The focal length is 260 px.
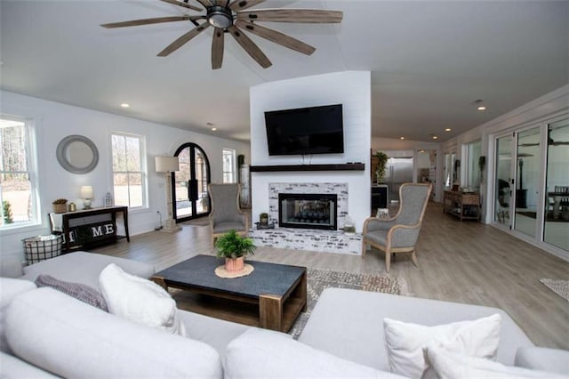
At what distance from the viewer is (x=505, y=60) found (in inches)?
121

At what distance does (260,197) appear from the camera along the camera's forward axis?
483cm

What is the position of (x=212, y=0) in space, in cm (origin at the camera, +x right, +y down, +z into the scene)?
(-47, -123, 170)

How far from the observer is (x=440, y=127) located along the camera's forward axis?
7.12 meters

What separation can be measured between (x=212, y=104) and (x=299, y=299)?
164 inches

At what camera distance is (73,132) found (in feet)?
15.7

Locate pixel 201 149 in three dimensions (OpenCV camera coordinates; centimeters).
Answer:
(-255, -121, 804)

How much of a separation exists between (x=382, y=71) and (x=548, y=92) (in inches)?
105

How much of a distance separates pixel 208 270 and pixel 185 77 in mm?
2854

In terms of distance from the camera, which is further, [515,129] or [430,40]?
[515,129]

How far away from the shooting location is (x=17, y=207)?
4.16 meters

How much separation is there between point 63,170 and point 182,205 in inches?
120

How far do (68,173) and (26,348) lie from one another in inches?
193

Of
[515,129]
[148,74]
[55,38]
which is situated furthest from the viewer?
[515,129]

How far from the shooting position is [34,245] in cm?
379

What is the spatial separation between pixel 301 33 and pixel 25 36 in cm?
274

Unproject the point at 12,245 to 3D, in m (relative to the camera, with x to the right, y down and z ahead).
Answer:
(-4.17, 0.85, 4.02)

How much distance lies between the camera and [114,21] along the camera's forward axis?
250 centimetres

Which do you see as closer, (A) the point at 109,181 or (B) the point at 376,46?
(B) the point at 376,46

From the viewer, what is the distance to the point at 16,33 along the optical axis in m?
2.53

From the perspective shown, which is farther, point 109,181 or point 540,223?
point 109,181

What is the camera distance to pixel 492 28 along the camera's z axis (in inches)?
96.5

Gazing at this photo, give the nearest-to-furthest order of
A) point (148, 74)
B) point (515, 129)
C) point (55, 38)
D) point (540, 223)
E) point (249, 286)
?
point (249, 286), point (55, 38), point (148, 74), point (540, 223), point (515, 129)
